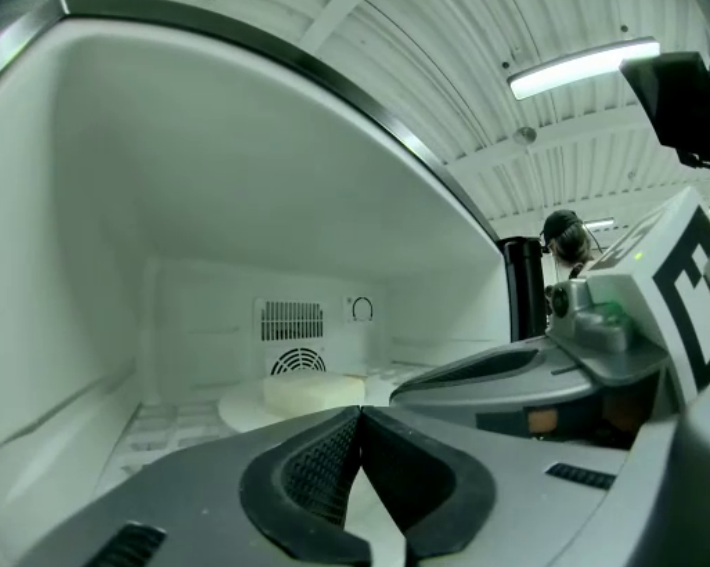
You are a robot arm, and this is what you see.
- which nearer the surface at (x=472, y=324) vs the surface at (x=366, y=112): The surface at (x=366, y=112).
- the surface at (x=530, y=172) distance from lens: 2.73 m.
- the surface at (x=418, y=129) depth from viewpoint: 2.33 m.
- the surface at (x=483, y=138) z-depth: 2.31 m.
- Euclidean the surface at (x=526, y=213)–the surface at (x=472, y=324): 5.51 m.
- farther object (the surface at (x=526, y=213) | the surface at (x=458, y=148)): The surface at (x=526, y=213).
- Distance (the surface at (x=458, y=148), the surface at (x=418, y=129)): 0.71 m.
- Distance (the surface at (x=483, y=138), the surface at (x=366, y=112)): 3.38 m.
